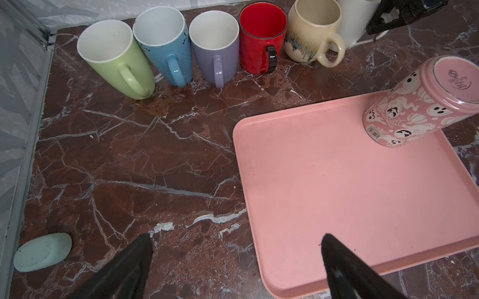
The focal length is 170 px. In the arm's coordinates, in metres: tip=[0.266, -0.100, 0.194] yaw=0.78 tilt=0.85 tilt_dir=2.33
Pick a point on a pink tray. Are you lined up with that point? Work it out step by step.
Pink tray: pixel (395, 200)
Spot straight below the gripper: (236, 228)
Offset right in the picture ≈ 0.264 m
Offset up in the picture ≈ 0.037 m
Picture right, in the arm's axes = (cos(yaw), sin(yaw)) = (cos(0.78), sin(0.78)) = (0.711, 0.703)
Picture up, in the arm's axes = (-sin(yaw), cos(yaw)) = (-0.703, 0.711)
Move = offset right × picture right + offset up × picture up = 0.264 × (0.711, 0.703) + 0.037 × (-0.703, 0.711) = (0.162, 0.212) m
New position = tip + move = (0.266, -0.100) + (0.162, 0.212) = (0.428, 0.112) m
Distance to move = √(0.162² + 0.212²) = 0.267 m
Lined up (within 0.02 m)? 0.267 ≥ 0.02, so no
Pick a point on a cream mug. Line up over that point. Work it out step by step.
Cream mug: pixel (315, 16)
Spot straight below the gripper: (236, 228)
Offset right in the picture ≈ 0.160 m
Offset up in the picture ≈ 0.368 m
Picture right, in the arm's axes = (cos(yaw), sin(yaw)) = (cos(0.78), sin(0.78)) = (0.711, 0.703)
Picture up, in the arm's axes = (-sin(yaw), cos(yaw)) = (-0.703, 0.711)
Move = offset right × picture right + offset up × picture up = 0.160 × (0.711, 0.703) + 0.368 × (-0.703, 0.711) = (-0.145, 0.374) m
New position = tip + move = (0.266, -0.100) + (-0.145, 0.374) = (0.121, 0.274) m
Distance to move = √((-0.145)² + 0.374²) = 0.401 m
Lined up to begin with (within 0.02 m)? 0.401 ≥ 0.02, so no
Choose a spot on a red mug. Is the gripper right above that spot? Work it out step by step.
Red mug: pixel (263, 19)
Spot straight below the gripper: (236, 228)
Offset right in the picture ≈ 0.053 m
Offset up in the picture ≈ 0.351 m
Picture right, in the arm's axes = (cos(yaw), sin(yaw)) = (cos(0.78), sin(0.78)) = (0.711, 0.703)
Picture up, in the arm's axes = (-sin(yaw), cos(yaw)) = (-0.703, 0.711)
Move = offset right × picture right + offset up × picture up = 0.053 × (0.711, 0.703) + 0.351 × (-0.703, 0.711) = (-0.209, 0.287) m
New position = tip + move = (0.266, -0.100) + (-0.209, 0.287) = (0.057, 0.187) m
Distance to move = √((-0.209)² + 0.287²) = 0.355 m
Lined up (within 0.02 m)? 0.355 ≥ 0.02, so no
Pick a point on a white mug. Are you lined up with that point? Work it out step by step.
White mug: pixel (358, 10)
Spot straight below the gripper: (236, 228)
Offset right in the picture ≈ 0.215 m
Offset up in the picture ≈ 0.330 m
Picture right, in the arm's axes = (cos(yaw), sin(yaw)) = (cos(0.78), sin(0.78)) = (0.711, 0.703)
Picture up, in the arm's axes = (-sin(yaw), cos(yaw)) = (-0.703, 0.711)
Move = offset right × picture right + offset up × picture up = 0.215 × (0.711, 0.703) + 0.330 × (-0.703, 0.711) = (-0.079, 0.386) m
New position = tip + move = (0.266, -0.100) + (-0.079, 0.386) = (0.187, 0.286) m
Distance to move = √((-0.079)² + 0.386²) = 0.394 m
Lined up (within 0.02 m)? 0.394 ≥ 0.02, so no
